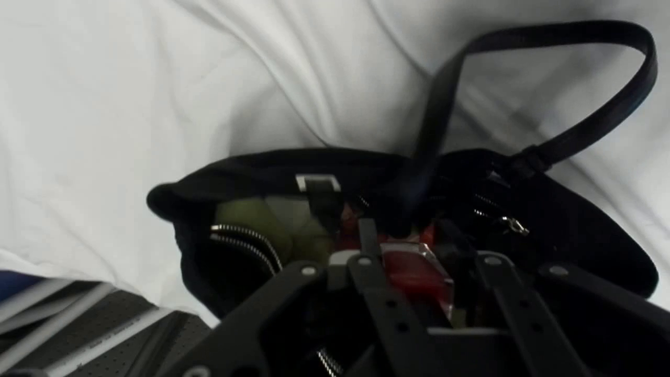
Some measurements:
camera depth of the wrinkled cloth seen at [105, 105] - 13.7 inches
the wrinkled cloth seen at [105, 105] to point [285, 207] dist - 7.6 inches
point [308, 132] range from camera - 12.8 inches
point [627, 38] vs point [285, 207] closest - point [627, 38]
